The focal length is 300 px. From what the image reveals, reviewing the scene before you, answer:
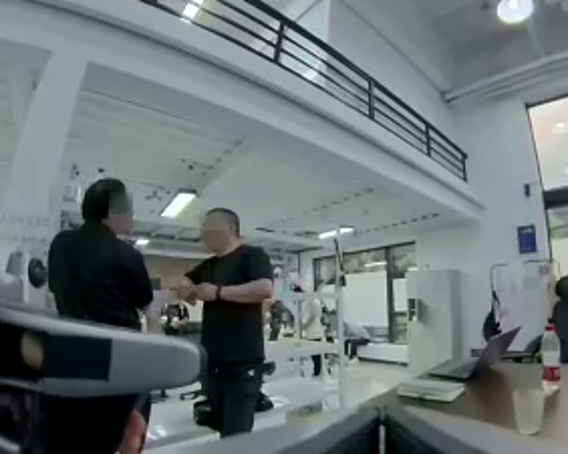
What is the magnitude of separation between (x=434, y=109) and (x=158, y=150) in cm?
419.1

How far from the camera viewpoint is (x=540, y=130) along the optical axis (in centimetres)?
389.7

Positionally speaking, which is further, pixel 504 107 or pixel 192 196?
pixel 504 107

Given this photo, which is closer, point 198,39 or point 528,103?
point 198,39

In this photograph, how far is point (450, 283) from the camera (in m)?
4.276

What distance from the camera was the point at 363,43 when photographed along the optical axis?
3.819 m

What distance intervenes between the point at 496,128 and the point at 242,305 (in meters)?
5.262

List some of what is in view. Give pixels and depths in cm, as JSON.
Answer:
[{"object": "bottle", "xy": [552, 356], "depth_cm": 65.6}, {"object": "cup", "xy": [528, 402], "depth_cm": 48.9}]

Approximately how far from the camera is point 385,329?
5877 mm

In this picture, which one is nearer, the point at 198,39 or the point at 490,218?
the point at 198,39

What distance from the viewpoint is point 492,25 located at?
3.976 m

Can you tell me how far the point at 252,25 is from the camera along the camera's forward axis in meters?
3.200

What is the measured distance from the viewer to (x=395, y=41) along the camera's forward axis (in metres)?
4.226

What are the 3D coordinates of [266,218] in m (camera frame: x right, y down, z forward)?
(-0.308, -0.143, 5.582)

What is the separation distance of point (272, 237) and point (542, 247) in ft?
13.142

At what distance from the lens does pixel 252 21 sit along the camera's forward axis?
2918 millimetres

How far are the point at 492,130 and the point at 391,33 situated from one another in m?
2.439

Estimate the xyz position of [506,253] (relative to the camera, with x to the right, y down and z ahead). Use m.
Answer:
(3.412, 0.361, 3.845)
